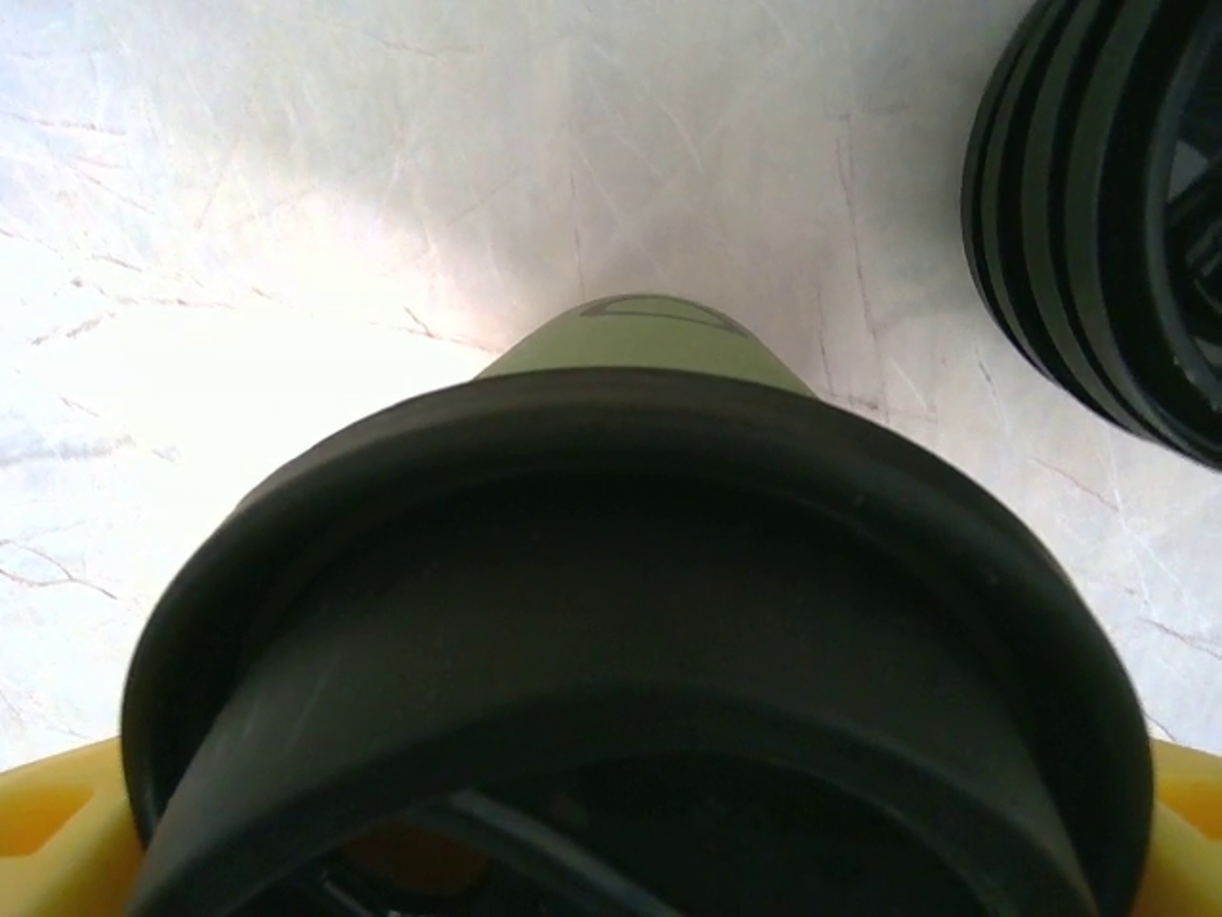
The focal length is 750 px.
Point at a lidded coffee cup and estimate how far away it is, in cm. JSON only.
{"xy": [611, 631], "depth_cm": 4.2}
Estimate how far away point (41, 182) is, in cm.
15.0
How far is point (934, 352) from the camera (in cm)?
15.5
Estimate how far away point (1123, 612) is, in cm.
17.8
